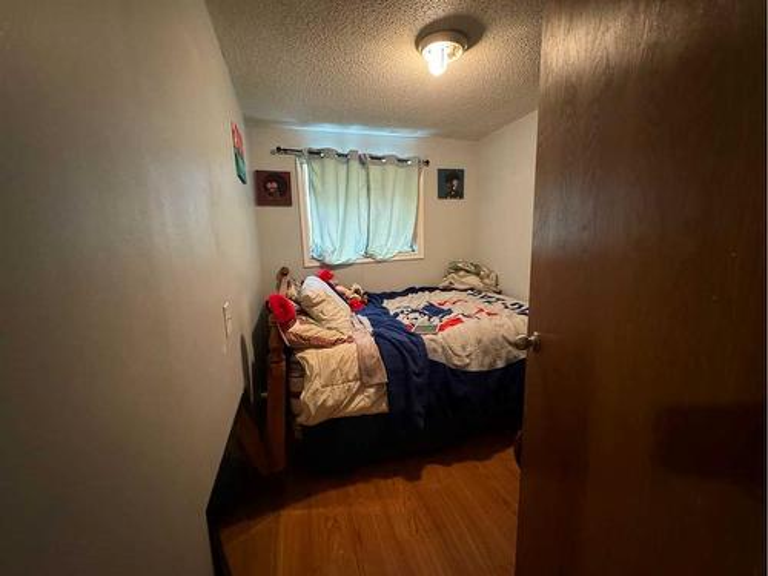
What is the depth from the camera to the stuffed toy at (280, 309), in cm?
154.6
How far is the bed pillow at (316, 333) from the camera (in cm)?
157.8
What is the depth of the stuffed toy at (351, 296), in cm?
262.9
